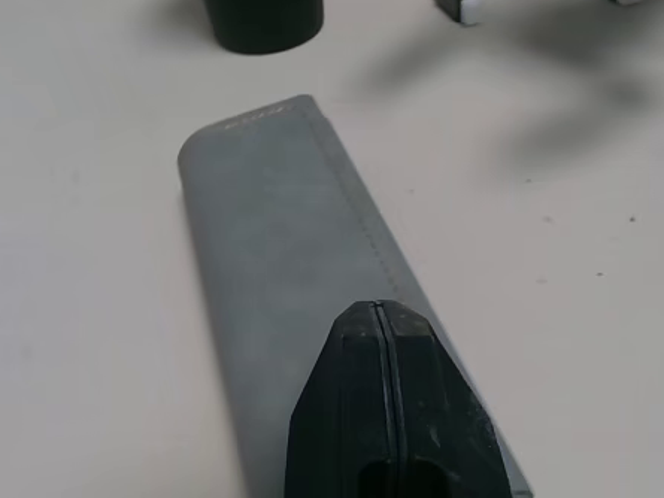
The spot at pixel (x=63, y=236) has a depth from the camera of 22 cm.
The spot at pixel (x=38, y=433) has a depth from the camera of 17 cm.
The spot at pixel (x=215, y=61) has a depth from the camera of 30 cm.
The spot at pixel (x=82, y=331) has a depth from the camera of 19 cm.
The spot at pixel (x=261, y=269) has a depth from the camera of 16 cm.
The spot at pixel (x=35, y=82) has a depth from the camera of 31 cm.
Between the spot at pixel (x=215, y=61) and the spot at pixel (x=35, y=82), the distance is 10 cm.
